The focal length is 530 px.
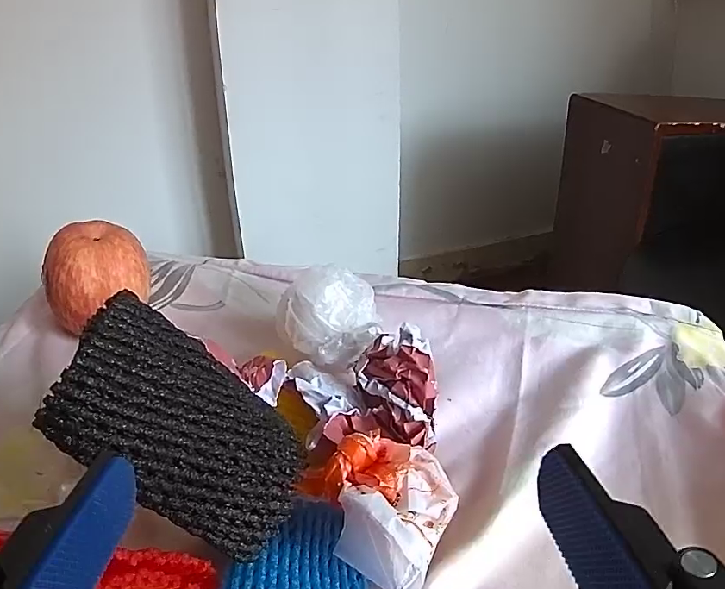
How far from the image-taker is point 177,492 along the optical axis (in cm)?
16.3

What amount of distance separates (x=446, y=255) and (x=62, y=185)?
881 mm

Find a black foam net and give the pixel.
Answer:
(171, 427)

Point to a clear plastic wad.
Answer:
(330,310)

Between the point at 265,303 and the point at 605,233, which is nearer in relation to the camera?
the point at 265,303

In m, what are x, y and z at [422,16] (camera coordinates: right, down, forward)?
(0.127, -0.561, 0.967)

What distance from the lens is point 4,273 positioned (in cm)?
77.5

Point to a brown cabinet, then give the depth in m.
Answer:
(610, 168), 0.737 m

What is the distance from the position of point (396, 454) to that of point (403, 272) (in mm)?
1057

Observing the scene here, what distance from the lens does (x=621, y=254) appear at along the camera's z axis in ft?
2.50

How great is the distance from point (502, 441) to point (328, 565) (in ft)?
0.39

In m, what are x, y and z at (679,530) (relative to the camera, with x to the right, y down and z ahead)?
(0.153, 0.111, 0.202)

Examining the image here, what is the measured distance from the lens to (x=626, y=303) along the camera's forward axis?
0.34 metres

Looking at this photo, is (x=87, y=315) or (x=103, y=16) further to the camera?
(x=103, y=16)

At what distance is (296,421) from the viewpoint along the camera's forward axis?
0.850 ft

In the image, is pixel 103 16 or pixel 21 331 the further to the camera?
pixel 103 16

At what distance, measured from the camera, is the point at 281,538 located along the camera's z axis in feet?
0.63

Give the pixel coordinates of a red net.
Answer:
[153, 578]

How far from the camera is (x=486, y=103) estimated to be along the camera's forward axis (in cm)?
112.8

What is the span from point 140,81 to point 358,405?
692 millimetres

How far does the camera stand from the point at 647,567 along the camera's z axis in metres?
0.07
